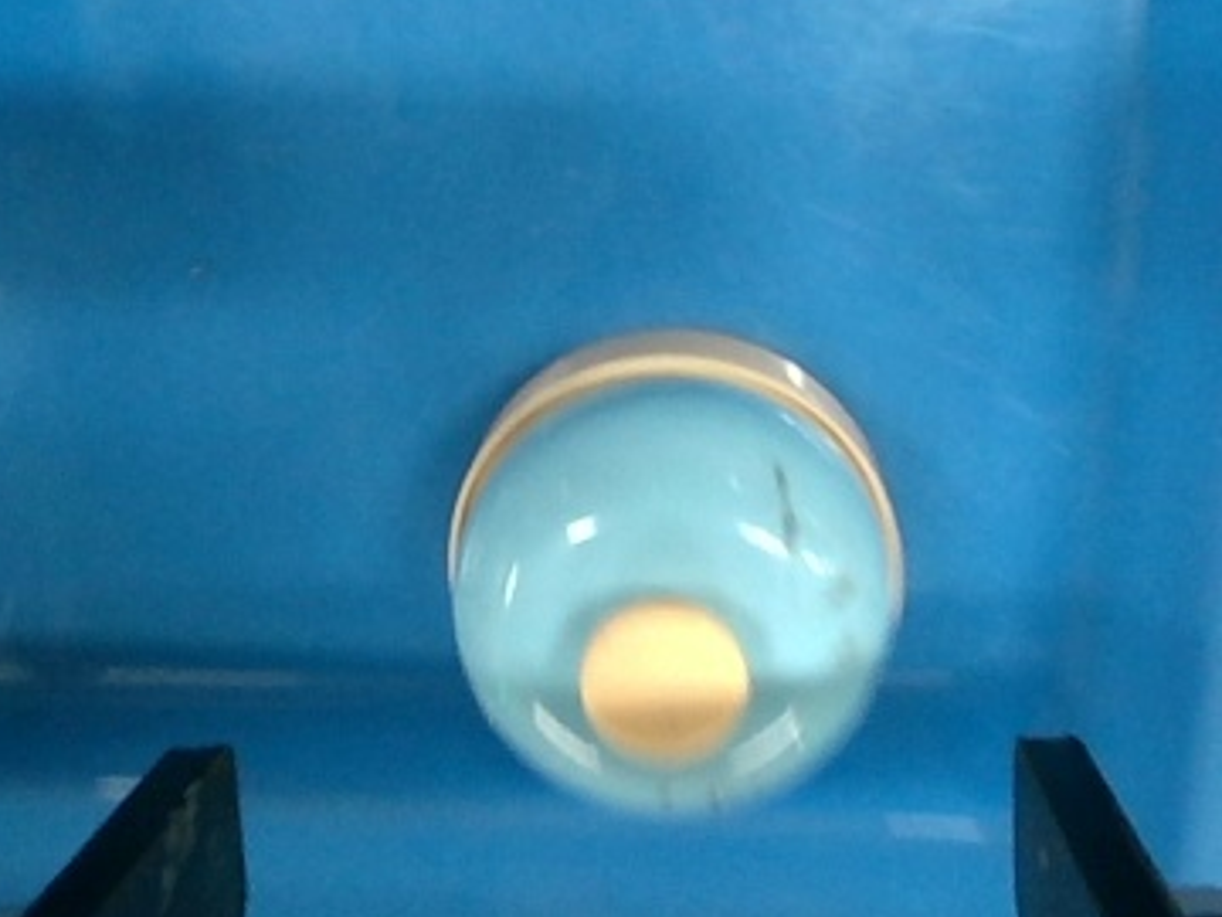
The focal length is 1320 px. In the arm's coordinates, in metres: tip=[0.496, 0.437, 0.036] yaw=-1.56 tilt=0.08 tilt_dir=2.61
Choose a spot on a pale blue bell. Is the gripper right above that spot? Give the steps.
Pale blue bell: at (677, 568)
Where the gripper would land: (627, 765)
Error right in the picture: about 0.007 m
Error up in the picture: about 0.025 m
Picture right, in the arm's axes = (cos(yaw), sin(yaw)) = (cos(-1.56), sin(-1.56)) = (0.011, -1.000)
Picture up, in the arm's axes = (-sin(yaw), cos(yaw)) = (1.000, 0.011)
Move = error right * picture right + error up * picture up = 0.007 * (0.011, -1.000) + 0.025 * (1.000, 0.011) = (0.025, -0.007) m
New position = tip + move = (0.496, 0.437) + (0.025, -0.007) = (0.521, 0.430) m
Length of the move = sqrt(0.025^2 + (-0.007)^2) = 0.026 m
Lined up (within 0.02 m)? 0.026 >= 0.02, so no
